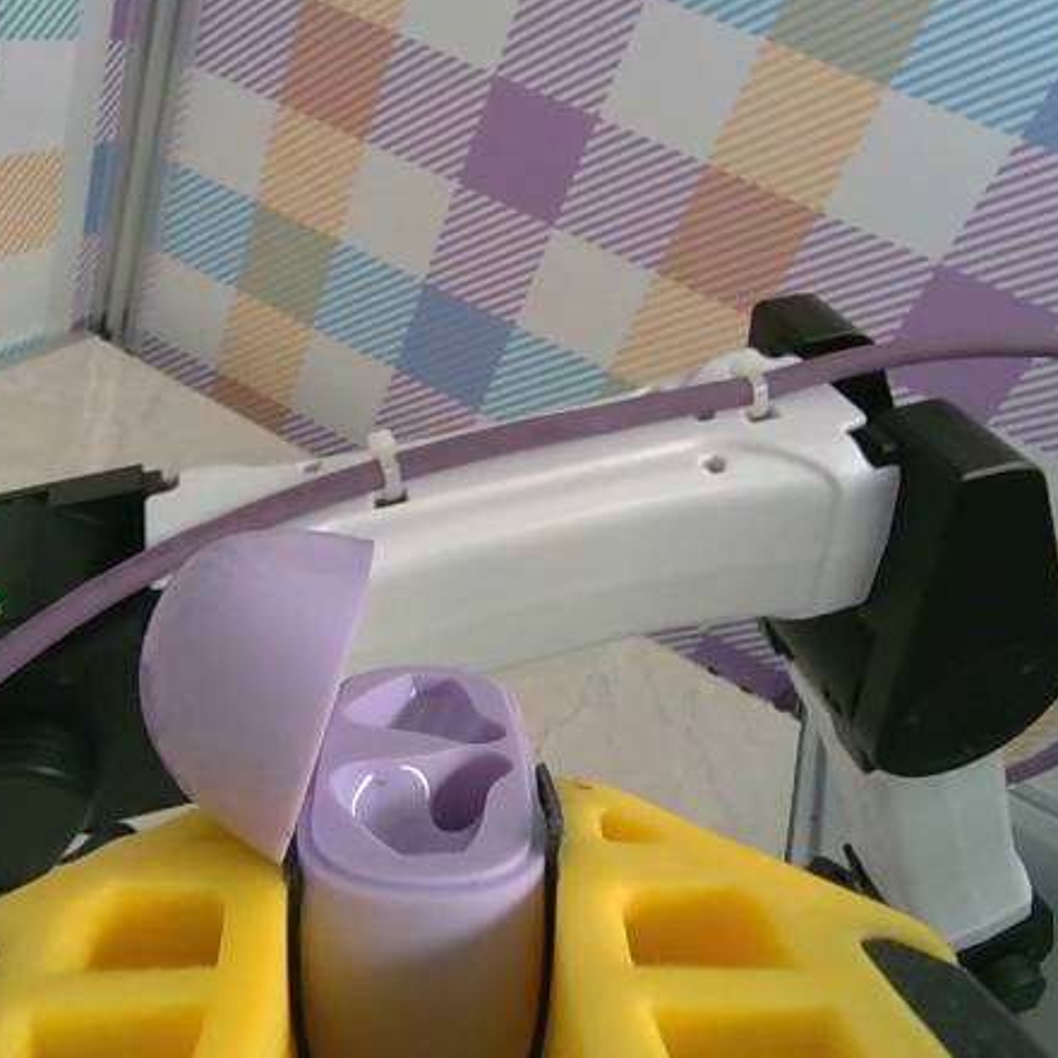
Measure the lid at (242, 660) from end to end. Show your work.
Actual size ≈ 2.2 cm
Edges: (198, 803), (284, 530)
Size in pixels = √((284 − 198)² + (803 − 530)²) = 286 px
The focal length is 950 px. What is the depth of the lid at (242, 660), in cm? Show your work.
Depth = focal length × actual size ÷ size in pixels = 950 × 2.2 ÷ 286 = 7.3 cm
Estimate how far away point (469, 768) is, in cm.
8.1
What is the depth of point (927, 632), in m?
0.238
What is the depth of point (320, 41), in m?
0.773
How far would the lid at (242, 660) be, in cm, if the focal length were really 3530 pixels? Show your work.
Depth = focal length × actual size ÷ size in pixels = 3530 × 2.2 ÷ 286 = 27.2 cm
